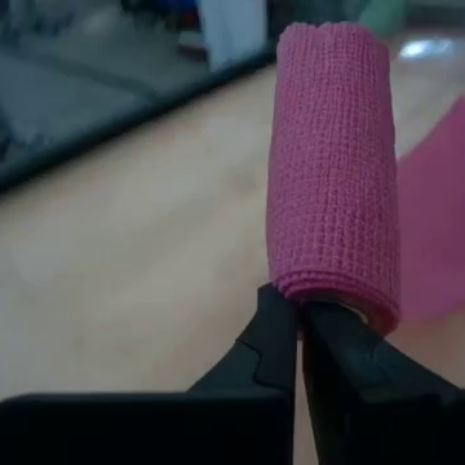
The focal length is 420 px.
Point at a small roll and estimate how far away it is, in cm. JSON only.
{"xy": [331, 185], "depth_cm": 11.2}
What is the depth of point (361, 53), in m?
0.14
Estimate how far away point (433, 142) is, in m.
0.37
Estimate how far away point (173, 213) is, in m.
0.32
